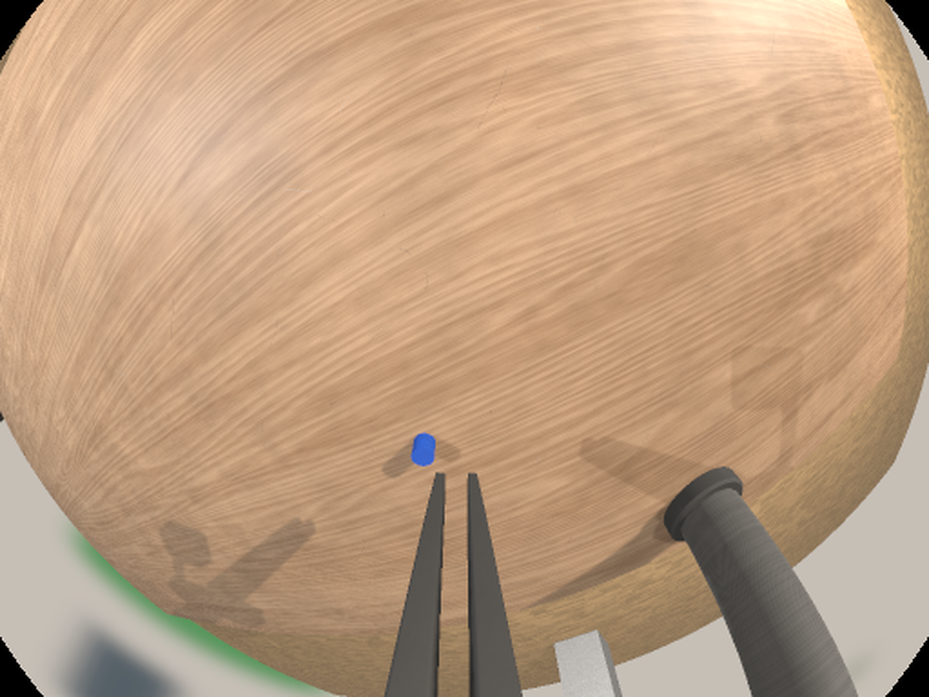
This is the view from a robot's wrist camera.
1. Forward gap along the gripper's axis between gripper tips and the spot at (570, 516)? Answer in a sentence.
Along the tool axis, the spot at (570, 516) sits beyond the tool tip by 8.7 cm.
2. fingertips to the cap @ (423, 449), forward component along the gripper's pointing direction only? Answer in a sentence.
Depth-wise, along the approach, the cap @ (423, 449) lies in front of the fingers by 6.7 cm.
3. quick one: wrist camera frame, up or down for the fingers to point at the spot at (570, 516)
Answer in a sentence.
For pointing at the spot at (570, 516), the required shift in the wrist image is down.
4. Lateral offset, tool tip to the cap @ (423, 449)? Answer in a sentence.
Measured left/right from the fingertips, the cap @ (423, 449) sits 2.1 cm to the left.
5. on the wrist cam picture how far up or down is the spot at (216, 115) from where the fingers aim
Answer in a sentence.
The vertical component of the spot at (216, 115)'s offset from the gripper axis, in the wrist image, is 18.2 cm up.
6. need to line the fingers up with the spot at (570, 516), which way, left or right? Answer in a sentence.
With respect to the fingers, the spot at (570, 516) is located on the right.
